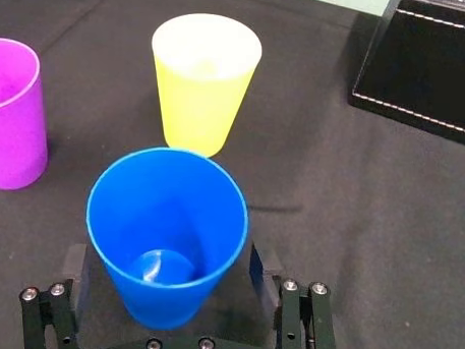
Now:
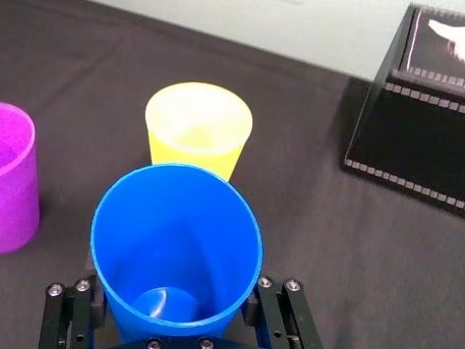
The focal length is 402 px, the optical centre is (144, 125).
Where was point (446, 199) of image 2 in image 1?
[454, 128]
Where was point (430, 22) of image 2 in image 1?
out of view
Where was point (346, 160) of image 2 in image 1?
[354, 93]
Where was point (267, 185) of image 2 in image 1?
[274, 119]
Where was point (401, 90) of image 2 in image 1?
[413, 15]
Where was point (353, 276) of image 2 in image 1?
[360, 202]
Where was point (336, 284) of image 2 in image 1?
[343, 209]
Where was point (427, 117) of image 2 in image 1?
[440, 41]
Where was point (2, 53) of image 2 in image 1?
out of view
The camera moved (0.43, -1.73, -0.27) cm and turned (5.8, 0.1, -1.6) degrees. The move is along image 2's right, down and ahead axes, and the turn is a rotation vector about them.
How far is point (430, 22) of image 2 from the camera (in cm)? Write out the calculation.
Match in image 1: out of view, so can't triangulate
Depth ≈ 30.4 cm
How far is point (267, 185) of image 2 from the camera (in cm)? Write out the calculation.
Match in image 1: (274, 119)
Lens distortion: small
Without the rotation = (274, 119) rotated by (-5.8, -0.1, 1.6) degrees = (273, 163)
Shift in y = 163 - 185 = -22 px
Pixels from centre = 163 - 125 = 38 px
Depth = (focal length · move down - pixels from centre · move ahead) / shift = (402 · (-1.73) - 38 · (-0.27)) / (-22) = (-695.46 - (-10.26)) / (-22) = -685.2 / (-22) = 31.1 cm
